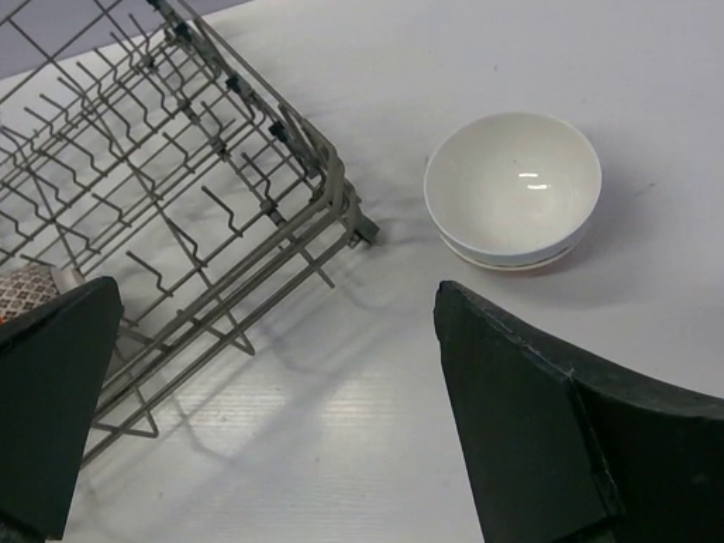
width of the small white round bowl?
Answer:
around 11.5 cm
Estimate how far from the lens the small white round bowl is.
Answer:
around 44.4 cm
